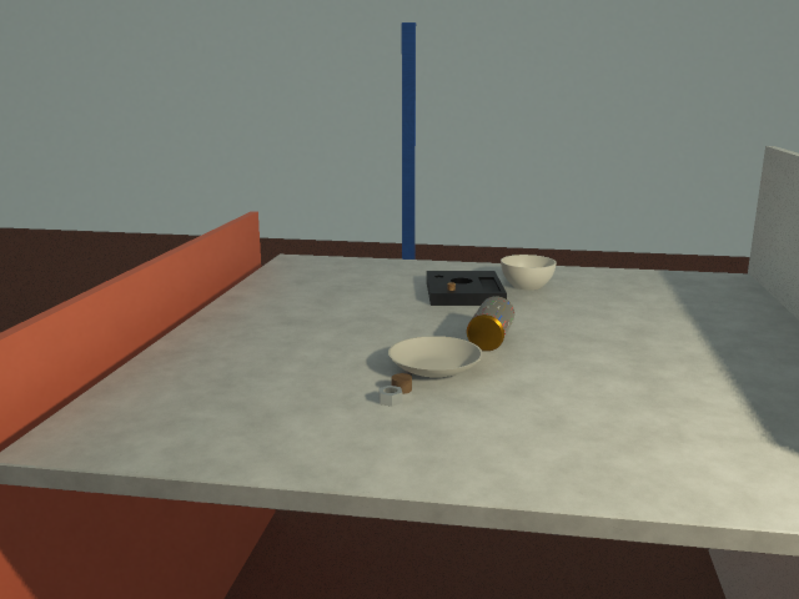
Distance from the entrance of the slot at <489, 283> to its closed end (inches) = 0.2 in
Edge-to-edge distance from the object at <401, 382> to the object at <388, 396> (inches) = 0.5 in
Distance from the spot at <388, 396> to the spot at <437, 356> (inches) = 7.8 in
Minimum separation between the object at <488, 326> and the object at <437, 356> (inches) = 1.0 in
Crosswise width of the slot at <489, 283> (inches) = 1.4 in
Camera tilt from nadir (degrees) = 73°
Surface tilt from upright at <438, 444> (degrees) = 90°
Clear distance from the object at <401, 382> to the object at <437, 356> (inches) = 0.5 in
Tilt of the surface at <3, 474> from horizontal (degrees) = 90°
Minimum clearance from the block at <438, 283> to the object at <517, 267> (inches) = 0.5 in
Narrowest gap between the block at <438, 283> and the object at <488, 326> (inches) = 5.6 in
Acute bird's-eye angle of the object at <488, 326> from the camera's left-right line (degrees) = 73°
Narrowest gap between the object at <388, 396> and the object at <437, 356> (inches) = 2.0 in
